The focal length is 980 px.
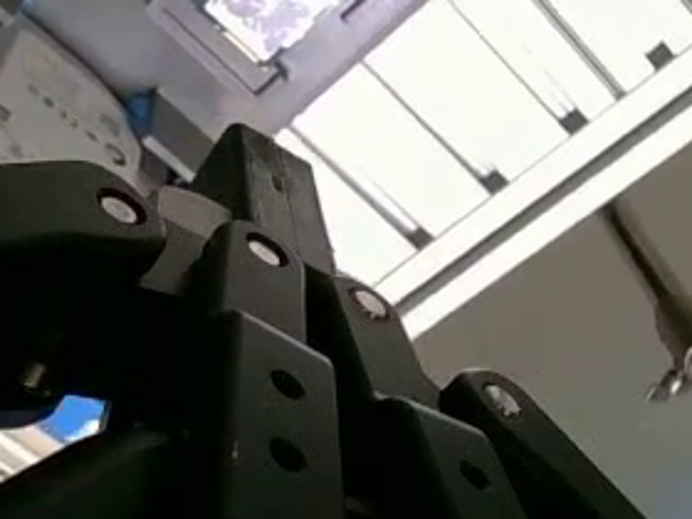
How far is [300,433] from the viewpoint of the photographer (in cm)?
8.6

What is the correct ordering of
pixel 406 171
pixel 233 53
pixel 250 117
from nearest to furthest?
pixel 233 53
pixel 250 117
pixel 406 171

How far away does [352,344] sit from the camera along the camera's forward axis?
0.368 feet

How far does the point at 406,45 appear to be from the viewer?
1.228 ft

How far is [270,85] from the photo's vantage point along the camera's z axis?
0.36m

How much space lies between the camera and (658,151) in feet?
1.35

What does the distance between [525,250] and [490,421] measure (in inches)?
12.86

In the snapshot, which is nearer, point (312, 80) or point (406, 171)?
point (312, 80)

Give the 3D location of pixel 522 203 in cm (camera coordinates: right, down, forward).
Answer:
(7.3, -2.4, 42.2)

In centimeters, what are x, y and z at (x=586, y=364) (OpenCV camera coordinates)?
(34.1, 14.9, 146.7)

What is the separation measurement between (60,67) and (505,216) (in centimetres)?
19.7

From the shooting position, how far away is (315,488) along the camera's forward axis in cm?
8.1

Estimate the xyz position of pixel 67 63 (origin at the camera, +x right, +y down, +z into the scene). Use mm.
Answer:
(-100, -71, 340)

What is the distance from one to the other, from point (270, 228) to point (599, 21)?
285mm

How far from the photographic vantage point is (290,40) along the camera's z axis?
0.35 meters

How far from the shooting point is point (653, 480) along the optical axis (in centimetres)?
162.6

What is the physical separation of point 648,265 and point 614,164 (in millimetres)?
252

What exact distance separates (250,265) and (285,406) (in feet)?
0.09

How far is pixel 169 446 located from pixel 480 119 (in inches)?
12.86

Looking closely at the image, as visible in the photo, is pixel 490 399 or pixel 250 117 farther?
pixel 250 117

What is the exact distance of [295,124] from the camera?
1.274ft

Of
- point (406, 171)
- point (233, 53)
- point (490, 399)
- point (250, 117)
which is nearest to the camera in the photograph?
point (490, 399)
